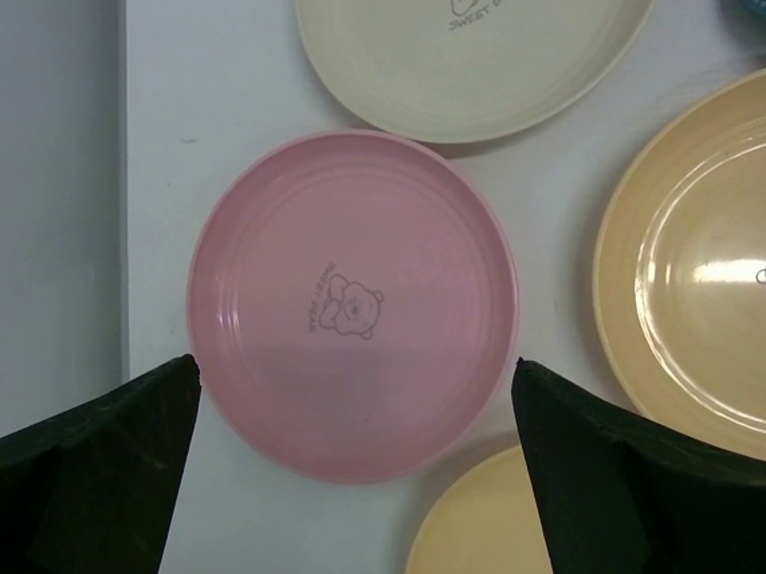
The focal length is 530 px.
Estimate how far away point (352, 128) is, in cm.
31.9
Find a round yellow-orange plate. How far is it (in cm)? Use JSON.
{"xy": [479, 569], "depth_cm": 29.1}
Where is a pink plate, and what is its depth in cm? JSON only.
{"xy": [354, 284], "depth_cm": 31.4}
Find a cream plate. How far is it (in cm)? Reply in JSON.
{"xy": [438, 62], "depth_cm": 30.0}
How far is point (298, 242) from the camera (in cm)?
32.3
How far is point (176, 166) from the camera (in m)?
0.36
